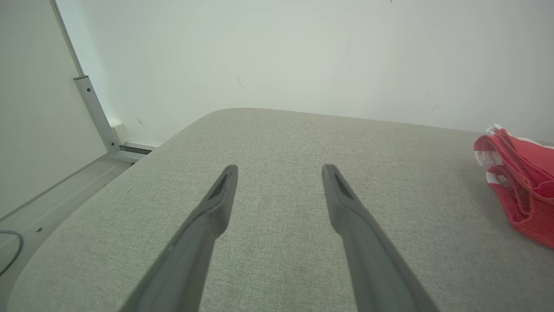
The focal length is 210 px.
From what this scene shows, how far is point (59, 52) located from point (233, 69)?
646mm

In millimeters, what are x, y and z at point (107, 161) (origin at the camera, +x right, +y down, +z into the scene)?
(-744, -17, 905)

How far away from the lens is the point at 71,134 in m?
0.78

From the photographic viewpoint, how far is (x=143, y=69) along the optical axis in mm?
763

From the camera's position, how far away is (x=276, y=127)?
422mm

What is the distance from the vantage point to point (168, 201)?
0.26 m

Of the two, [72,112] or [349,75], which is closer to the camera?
[349,75]

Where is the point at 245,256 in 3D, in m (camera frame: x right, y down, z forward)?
(-0.030, 0.089, 0.205)

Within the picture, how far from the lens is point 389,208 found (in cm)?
24.5

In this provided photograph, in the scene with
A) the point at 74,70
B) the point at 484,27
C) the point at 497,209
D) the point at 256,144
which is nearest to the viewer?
the point at 497,209

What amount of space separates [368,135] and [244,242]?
30.0 cm

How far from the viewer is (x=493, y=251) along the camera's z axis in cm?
20.1

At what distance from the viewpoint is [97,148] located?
876 mm

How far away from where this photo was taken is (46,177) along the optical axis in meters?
0.71

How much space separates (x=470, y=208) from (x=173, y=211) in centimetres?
35.2

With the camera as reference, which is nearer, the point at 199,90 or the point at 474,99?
the point at 474,99

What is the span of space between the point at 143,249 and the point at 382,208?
0.864 ft

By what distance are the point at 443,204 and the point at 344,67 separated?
18.87 inches

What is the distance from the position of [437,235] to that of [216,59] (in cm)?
71.9

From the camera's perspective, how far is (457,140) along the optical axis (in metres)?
0.38

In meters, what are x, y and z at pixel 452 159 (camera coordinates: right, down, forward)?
(0.275, -0.009, 0.321)

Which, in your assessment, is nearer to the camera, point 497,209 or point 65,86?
point 497,209

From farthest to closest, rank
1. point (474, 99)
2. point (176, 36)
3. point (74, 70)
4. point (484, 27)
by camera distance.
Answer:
point (74, 70), point (176, 36), point (474, 99), point (484, 27)
